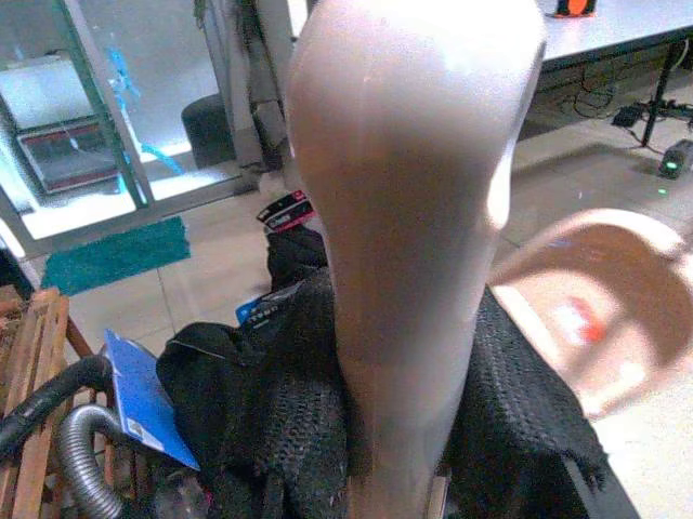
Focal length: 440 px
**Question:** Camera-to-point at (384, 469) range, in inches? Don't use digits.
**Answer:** three inches

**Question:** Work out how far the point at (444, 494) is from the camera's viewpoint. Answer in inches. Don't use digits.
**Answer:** three inches

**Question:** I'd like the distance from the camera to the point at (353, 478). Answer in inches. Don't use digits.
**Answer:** three inches

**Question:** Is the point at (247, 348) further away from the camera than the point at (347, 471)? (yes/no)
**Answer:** yes

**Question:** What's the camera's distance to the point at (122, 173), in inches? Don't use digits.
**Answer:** sixty-five inches

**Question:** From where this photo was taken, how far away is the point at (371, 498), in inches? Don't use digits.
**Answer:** three inches

